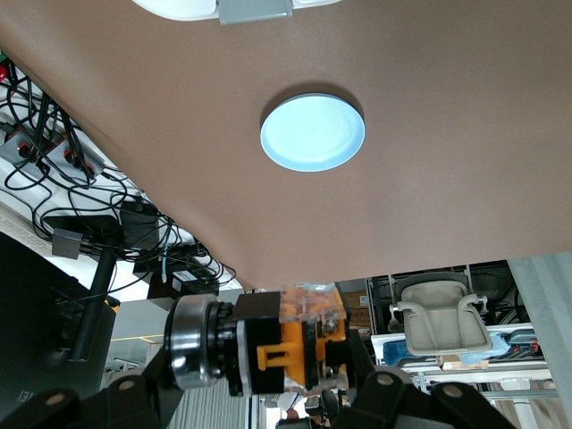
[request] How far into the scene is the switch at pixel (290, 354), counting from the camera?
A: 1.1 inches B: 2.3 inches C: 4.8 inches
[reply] C
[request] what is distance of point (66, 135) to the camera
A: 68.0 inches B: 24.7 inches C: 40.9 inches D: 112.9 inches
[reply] B
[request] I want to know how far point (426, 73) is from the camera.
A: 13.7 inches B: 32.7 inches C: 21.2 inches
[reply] C
